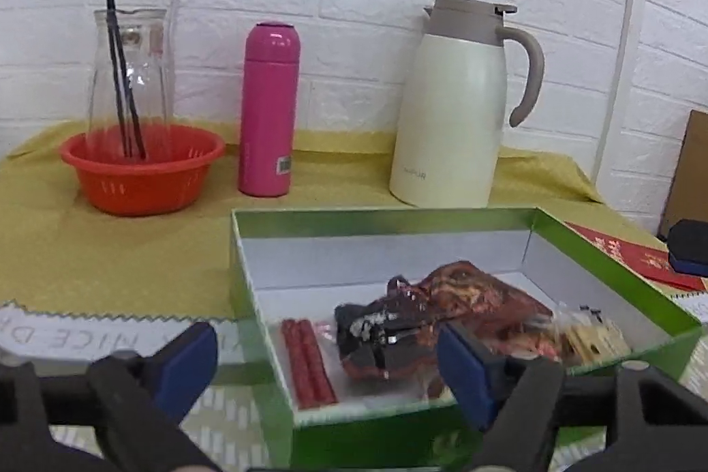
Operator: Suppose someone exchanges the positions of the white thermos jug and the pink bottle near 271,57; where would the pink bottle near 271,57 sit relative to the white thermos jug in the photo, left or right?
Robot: right
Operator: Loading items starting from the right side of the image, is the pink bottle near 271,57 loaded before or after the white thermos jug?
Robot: after
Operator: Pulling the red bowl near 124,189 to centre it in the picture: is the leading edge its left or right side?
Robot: right
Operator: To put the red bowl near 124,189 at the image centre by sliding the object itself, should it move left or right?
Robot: right
